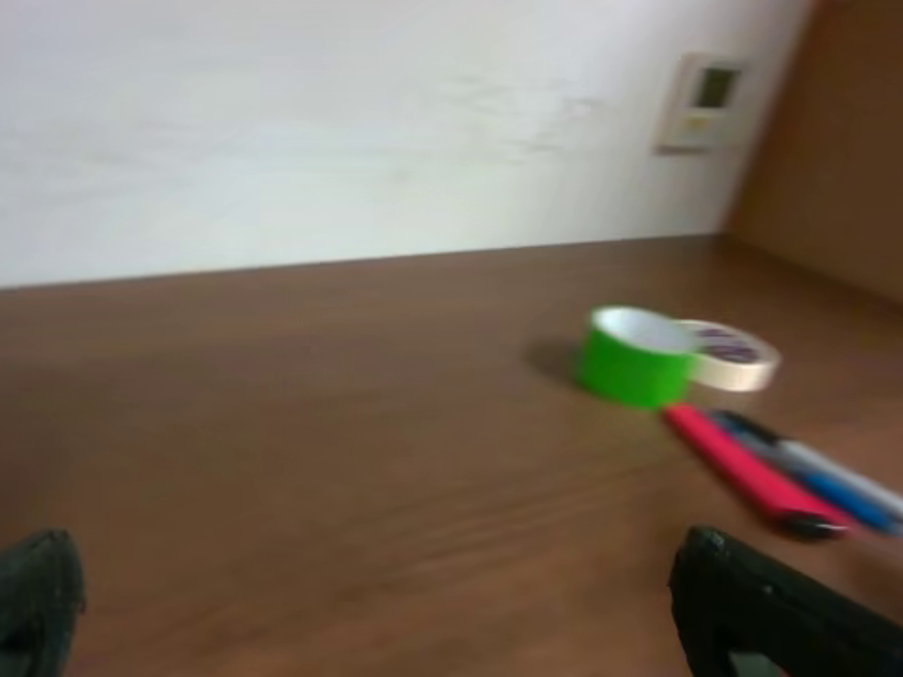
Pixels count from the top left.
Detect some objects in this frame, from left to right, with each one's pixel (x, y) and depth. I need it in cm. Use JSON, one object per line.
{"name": "green tape roll", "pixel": [631, 356], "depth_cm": 47.6}
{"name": "white wall thermostat", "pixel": [697, 117], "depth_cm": 84.3}
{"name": "white tape roll", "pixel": [730, 360], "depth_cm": 54.3}
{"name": "red marker", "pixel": [785, 503], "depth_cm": 37.9}
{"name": "blue pen", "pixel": [824, 486], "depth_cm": 40.3}

